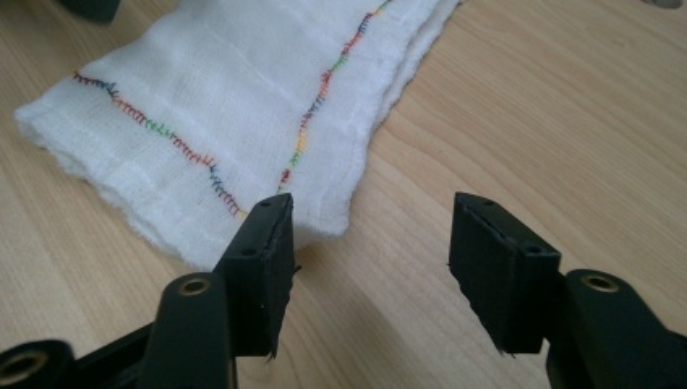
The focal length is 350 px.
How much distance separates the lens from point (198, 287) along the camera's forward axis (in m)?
0.067

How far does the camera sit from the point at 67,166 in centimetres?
14.4

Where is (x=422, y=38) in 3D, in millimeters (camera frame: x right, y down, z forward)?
(49, -96, 215)

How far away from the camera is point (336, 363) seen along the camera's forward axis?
0.125 metres

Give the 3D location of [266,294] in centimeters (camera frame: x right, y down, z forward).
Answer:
(-1.5, 2.0, 6.9)

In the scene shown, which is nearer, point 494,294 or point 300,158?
point 494,294

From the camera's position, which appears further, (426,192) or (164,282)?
(426,192)

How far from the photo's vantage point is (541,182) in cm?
17.4

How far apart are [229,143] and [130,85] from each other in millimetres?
52

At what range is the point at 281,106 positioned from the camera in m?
0.169

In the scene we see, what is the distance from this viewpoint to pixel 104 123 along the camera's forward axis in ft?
0.487

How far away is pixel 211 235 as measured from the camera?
119 millimetres

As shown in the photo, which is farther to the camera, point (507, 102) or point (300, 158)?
point (507, 102)

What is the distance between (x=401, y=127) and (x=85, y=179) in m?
0.143

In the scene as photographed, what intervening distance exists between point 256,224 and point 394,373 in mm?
81

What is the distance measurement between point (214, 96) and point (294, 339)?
113mm

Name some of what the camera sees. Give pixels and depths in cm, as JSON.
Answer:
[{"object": "cloth", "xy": [245, 122], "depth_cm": 16.1}]

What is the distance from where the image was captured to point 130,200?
0.447ft
